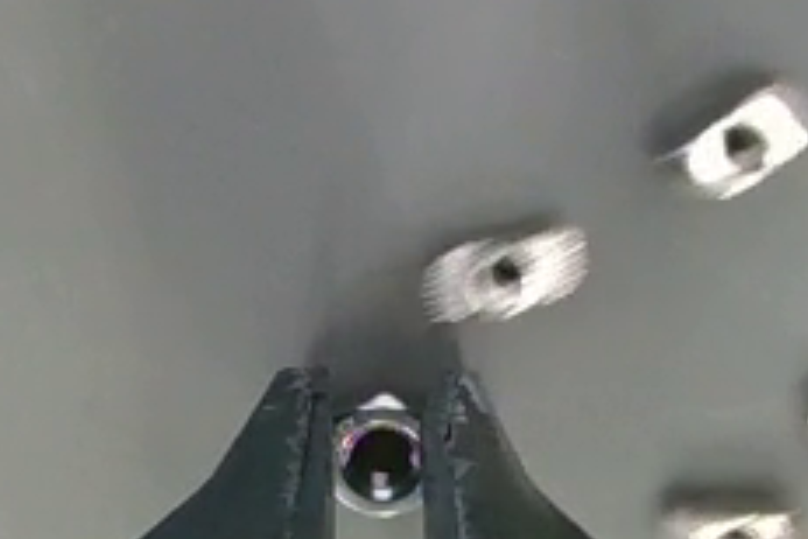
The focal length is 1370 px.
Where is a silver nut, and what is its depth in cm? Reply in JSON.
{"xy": [487, 278], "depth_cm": 14.7}
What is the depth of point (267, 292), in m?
0.149
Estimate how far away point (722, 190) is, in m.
0.142
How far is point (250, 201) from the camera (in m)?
0.146
